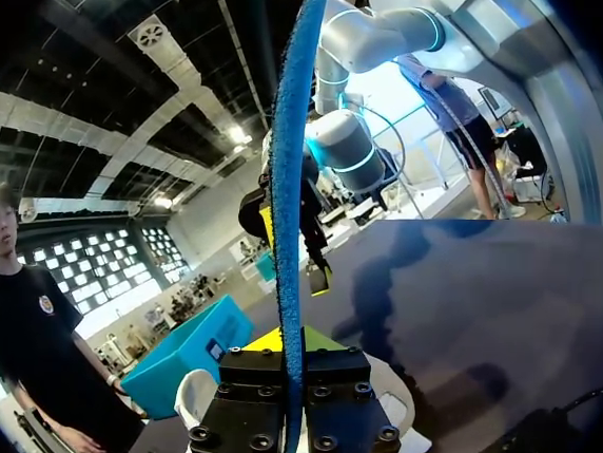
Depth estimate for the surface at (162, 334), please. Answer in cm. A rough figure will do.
609 centimetres

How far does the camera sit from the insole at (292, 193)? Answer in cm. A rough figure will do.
6 centimetres

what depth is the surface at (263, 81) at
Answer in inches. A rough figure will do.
232 inches

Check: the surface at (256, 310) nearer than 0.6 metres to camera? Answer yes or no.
No

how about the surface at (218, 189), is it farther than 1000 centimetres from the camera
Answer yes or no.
No

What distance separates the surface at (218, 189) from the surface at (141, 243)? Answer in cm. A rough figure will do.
400 centimetres

